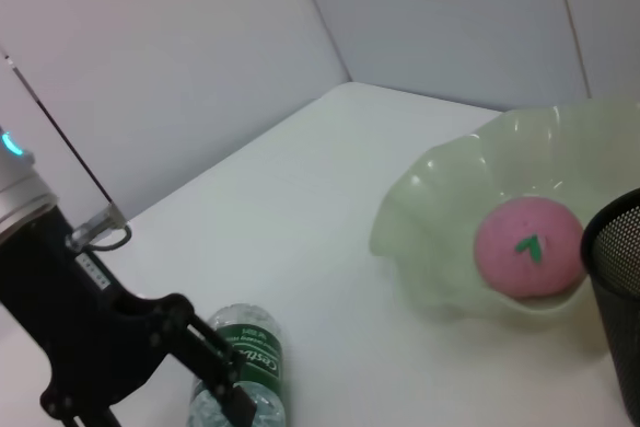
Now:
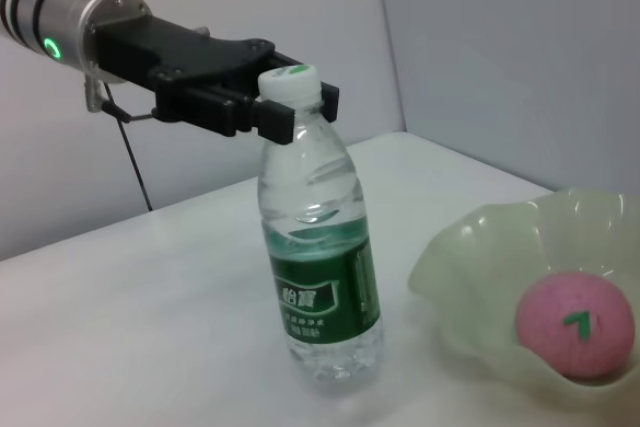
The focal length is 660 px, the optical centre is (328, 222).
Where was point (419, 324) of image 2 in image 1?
[392, 278]
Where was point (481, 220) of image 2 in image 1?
[430, 164]
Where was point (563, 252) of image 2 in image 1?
[512, 175]
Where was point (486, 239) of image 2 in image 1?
[436, 182]
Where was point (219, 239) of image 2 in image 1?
[192, 236]
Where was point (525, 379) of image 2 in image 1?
[494, 311]
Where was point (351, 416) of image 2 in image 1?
[344, 383]
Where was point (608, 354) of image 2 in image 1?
[563, 270]
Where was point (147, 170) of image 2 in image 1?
[108, 184]
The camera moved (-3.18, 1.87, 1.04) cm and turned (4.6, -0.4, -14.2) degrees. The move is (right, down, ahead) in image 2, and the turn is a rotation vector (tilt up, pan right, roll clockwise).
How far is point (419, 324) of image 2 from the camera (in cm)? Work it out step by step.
In image 1: (392, 278)
Lens distortion: small
Without the rotation = (392, 278) rotated by (-4.6, 0.4, 14.2) degrees = (375, 346)
Parallax in x = 375 - 419 = -44 px
Pixels from centre = 375 - 328 = 47 px
Depth = (focal length * move right - pixels from centre * move ahead) / parallax = (660 * (-3.18) - 47 * 1.04) / (-44) = (-2098.8 - 48.88) / (-44) = -2147.68 / (-44) = 48.8 cm
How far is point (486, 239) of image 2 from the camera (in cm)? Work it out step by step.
In image 1: (436, 182)
Lens distortion: small
Without the rotation = (436, 182) rotated by (-4.6, 0.4, 14.2) degrees = (441, 263)
Parallax in x = 441 - 486 = -45 px
Pixels from centre = 441 - 328 = 113 px
Depth = (focal length * move right - pixels from centre * move ahead) / parallax = (660 * (-3.18) - 113 * 1.04) / (-45) = (-2098.8 - 117.52) / (-45) = -2216.32 / (-45) = 49.3 cm
